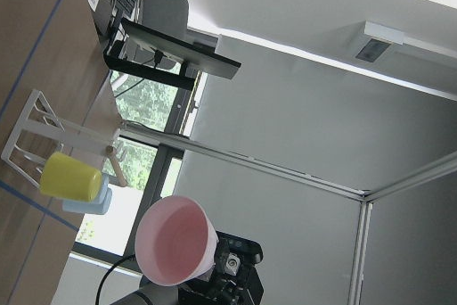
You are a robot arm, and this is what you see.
Shifting the pink cup at <177, 238> which way, left or right in the camera view, would widen the horizontal gap between it and the yellow cup at <68, 178>?
A) left
B) right
-> B
Moving the center of a region of interest from the pink cup at <177, 238> over to the yellow cup at <68, 178>, is the horizontal move to the left or right?
A) left
B) right
-> A
